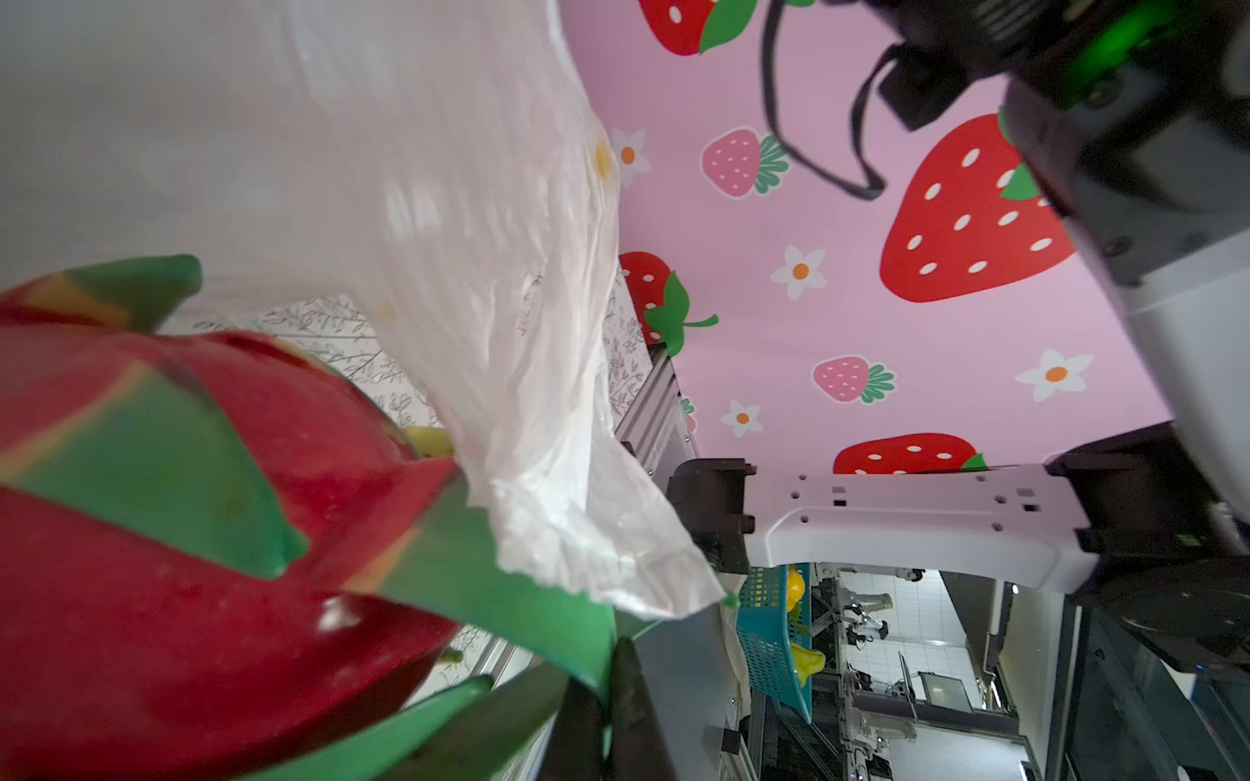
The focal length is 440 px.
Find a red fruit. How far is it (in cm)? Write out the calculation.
Position in the image: (978, 234)
Endpoints: (920, 167), (993, 287)
Apparent span = √((993 - 920)² + (287 - 167)²) = 140 px
Actual span ≈ 14.7 cm
Distance from the camera = focal length · actual span / apparent span = 440 · 14.7 / 140 = 46.2 cm
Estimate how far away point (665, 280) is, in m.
0.610
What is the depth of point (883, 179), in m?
0.465
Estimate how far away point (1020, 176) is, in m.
0.425
